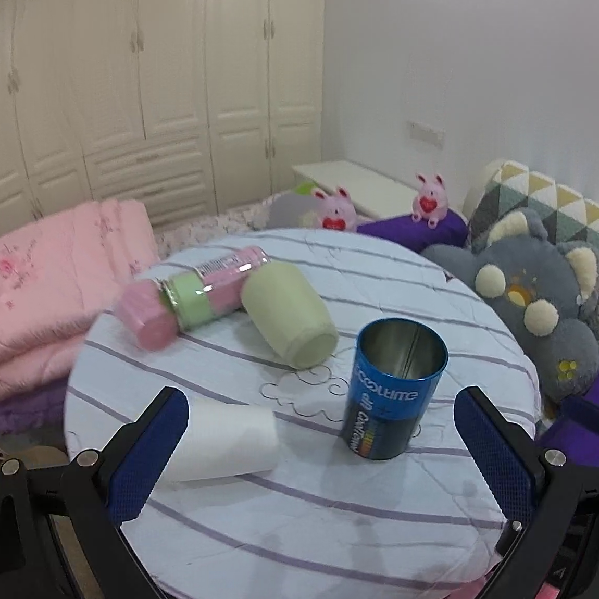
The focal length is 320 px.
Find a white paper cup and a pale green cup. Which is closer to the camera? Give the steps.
White paper cup: pixel (222, 441), depth: about 20.4 cm
Pale green cup: pixel (290, 314), depth: about 31.2 cm
Compare the depths: 20.4 < 31.2
Answer: white paper cup
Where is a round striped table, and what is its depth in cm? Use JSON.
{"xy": [326, 517], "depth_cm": 20.5}
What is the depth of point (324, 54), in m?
1.701
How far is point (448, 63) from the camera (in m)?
1.029
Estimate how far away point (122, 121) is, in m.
1.372
